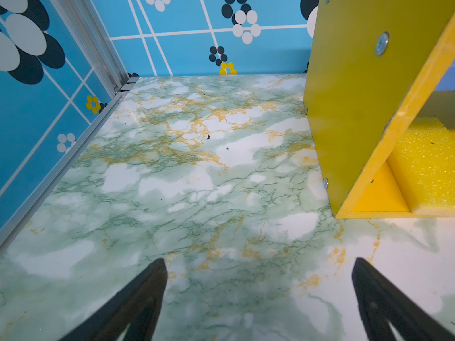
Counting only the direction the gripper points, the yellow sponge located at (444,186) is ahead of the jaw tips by 87 mm.
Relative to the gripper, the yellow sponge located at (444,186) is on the right.
